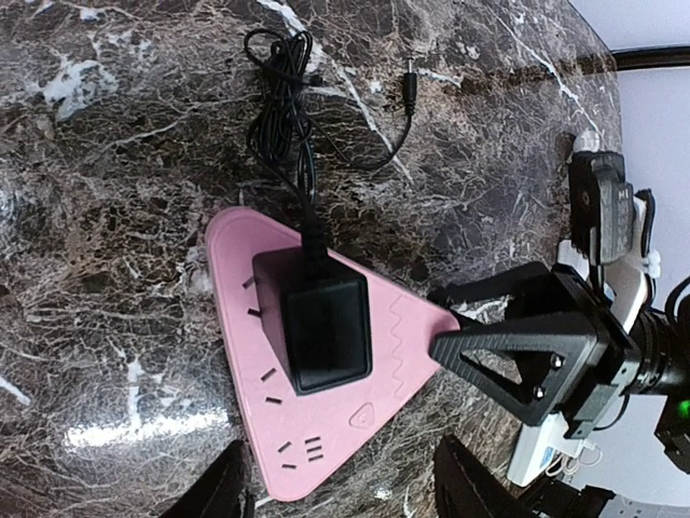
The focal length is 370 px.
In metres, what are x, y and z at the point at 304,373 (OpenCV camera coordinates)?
(-0.010, 0.036, 0.115)

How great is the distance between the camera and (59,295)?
12.7 centimetres

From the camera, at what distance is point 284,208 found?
0.178 m

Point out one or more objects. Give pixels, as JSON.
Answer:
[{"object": "black plug", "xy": [323, 329]}]

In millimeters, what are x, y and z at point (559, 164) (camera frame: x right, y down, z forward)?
(234, -100, 330)

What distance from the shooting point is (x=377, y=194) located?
0.682ft

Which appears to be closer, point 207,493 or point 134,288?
point 207,493

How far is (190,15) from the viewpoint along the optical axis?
0.137 metres

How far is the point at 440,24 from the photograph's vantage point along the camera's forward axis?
21.7 centimetres

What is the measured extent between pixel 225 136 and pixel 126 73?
0.055m

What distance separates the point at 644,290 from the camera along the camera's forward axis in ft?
0.486

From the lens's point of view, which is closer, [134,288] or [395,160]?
[134,288]

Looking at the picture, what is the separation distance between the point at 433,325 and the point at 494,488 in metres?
0.117

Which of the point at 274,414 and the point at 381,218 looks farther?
the point at 381,218

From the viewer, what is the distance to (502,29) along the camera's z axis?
25.8 centimetres

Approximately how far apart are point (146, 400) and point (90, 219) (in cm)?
8.8

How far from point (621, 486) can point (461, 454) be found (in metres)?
0.861

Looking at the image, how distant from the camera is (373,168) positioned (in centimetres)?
20.3
